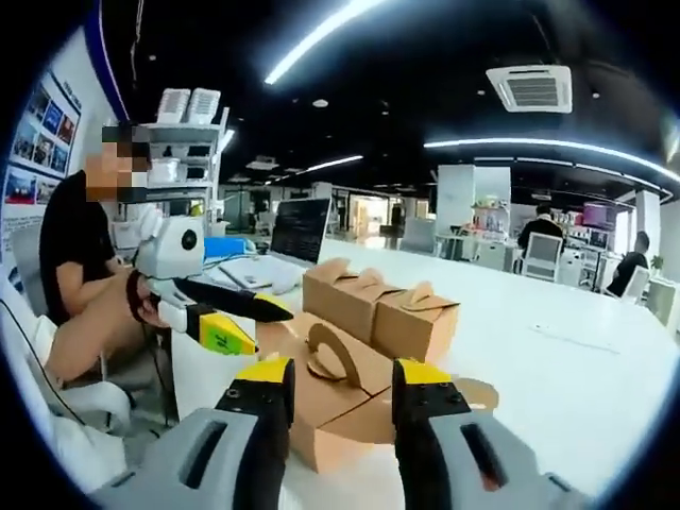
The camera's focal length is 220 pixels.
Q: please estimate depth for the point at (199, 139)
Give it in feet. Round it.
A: about 6 feet
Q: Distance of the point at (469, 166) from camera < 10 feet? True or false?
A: false
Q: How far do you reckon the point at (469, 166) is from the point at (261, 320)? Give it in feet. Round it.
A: about 18 feet
